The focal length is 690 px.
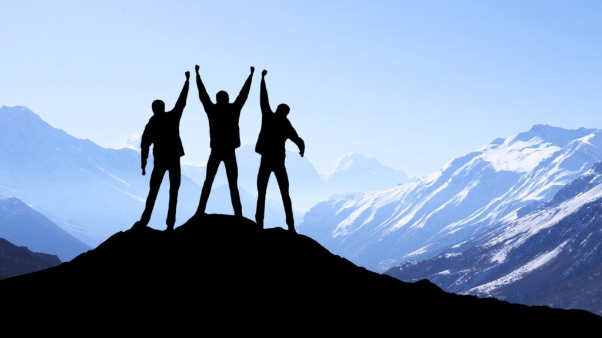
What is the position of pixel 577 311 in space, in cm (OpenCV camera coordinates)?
(1124, 580, 2806)

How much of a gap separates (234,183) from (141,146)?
3.85 meters

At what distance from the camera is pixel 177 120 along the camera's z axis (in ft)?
88.0

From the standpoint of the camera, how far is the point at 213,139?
86.7ft

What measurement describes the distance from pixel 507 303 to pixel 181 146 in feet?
47.5

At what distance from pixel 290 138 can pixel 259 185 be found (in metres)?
2.24

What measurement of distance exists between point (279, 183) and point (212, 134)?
3.44 metres

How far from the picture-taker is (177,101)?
26750 millimetres

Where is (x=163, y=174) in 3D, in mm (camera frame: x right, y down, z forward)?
(-5409, 219, 27047)

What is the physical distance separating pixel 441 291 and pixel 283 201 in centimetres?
773

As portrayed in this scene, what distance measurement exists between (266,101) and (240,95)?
3.88 ft

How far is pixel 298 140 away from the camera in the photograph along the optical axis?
27.7 meters

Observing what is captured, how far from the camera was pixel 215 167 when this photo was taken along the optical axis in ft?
88.3

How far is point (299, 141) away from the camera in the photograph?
27.7 metres

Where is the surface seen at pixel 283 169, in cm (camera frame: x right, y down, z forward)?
(-70, 4, 2767)

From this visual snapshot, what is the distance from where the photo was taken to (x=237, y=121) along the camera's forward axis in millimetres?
26719

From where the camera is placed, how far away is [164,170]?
1064 inches

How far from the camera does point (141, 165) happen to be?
28.4m
